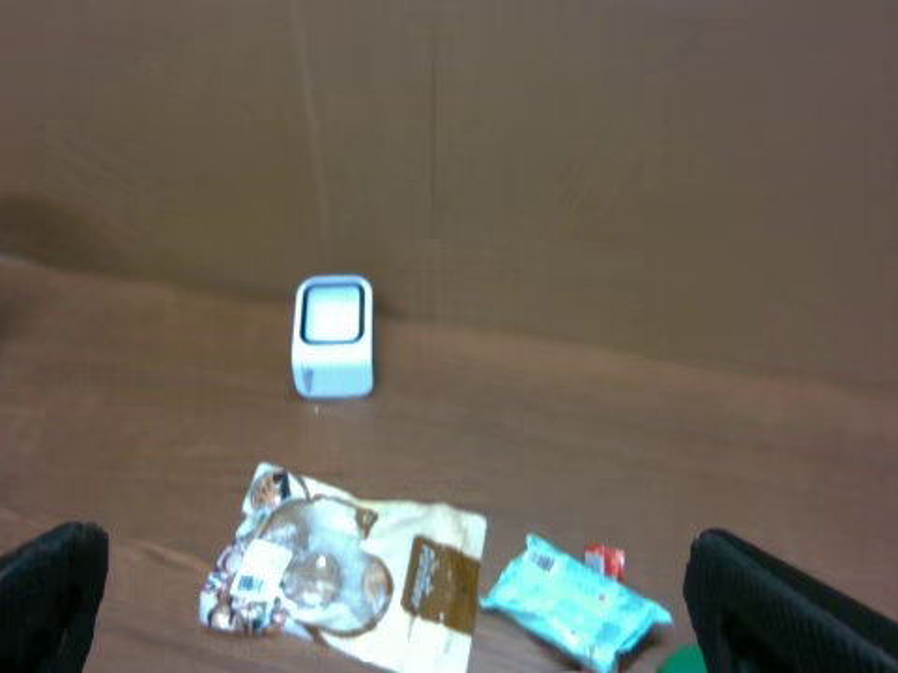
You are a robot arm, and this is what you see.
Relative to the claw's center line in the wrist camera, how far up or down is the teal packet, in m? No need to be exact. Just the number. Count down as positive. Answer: +0.32
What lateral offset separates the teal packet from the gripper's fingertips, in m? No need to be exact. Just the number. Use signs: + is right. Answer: +0.14
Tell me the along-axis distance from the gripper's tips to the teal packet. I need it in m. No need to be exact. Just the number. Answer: 0.27
